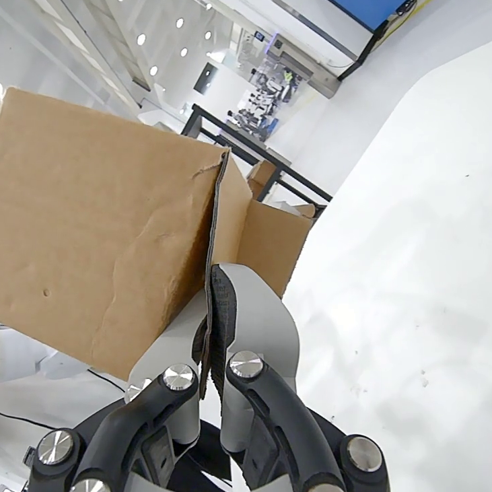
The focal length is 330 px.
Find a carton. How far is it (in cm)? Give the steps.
Pixel: (93, 227)
Edge pixels: (60, 350), (164, 132)
Span in the image = √((164 - 60)² + (350 - 132)²) = 242 px
Physical span ≈ 8.4 cm
Distance from the camera = focal length · physical span / span in the image = 330 · 8.4 / 242 = 11.5 cm
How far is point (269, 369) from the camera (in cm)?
8.5
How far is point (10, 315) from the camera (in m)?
0.124
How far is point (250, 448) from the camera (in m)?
0.091
